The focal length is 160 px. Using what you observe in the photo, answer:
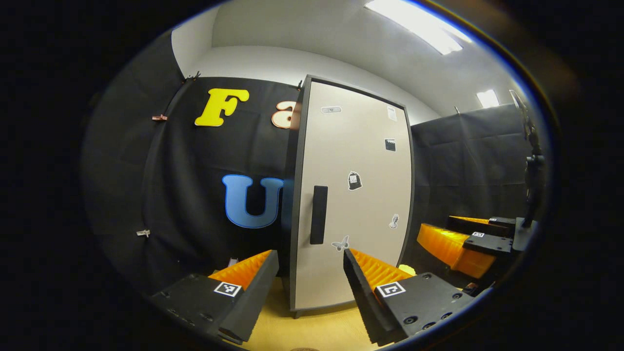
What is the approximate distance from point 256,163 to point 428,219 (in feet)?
4.674

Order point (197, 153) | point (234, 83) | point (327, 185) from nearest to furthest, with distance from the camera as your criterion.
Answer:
point (327, 185) → point (197, 153) → point (234, 83)

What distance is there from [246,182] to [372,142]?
608 mm

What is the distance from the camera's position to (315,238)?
33.3 cm

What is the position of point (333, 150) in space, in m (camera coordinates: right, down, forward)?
(0.057, -0.076, 0.385)

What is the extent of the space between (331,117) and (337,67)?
1267mm

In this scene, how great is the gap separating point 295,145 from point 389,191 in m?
0.314

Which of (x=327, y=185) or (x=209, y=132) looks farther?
(x=209, y=132)

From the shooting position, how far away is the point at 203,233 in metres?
0.630

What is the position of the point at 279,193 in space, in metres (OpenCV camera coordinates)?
(-0.159, 0.096, 0.779)

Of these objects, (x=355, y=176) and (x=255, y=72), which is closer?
(x=355, y=176)

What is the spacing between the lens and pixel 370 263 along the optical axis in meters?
0.108

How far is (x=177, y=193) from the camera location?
599mm

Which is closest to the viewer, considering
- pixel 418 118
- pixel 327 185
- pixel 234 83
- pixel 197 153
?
pixel 327 185

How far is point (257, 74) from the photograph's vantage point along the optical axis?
880mm

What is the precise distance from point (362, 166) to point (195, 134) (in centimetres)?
86.2

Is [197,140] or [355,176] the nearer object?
[355,176]

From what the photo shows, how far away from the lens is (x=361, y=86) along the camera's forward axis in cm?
118.4

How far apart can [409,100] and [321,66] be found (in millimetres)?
1152

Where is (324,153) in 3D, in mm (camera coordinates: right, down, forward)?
(34, -67, 377)

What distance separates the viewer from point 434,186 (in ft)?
3.489

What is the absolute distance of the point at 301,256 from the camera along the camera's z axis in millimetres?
340

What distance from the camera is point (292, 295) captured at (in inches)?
12.67
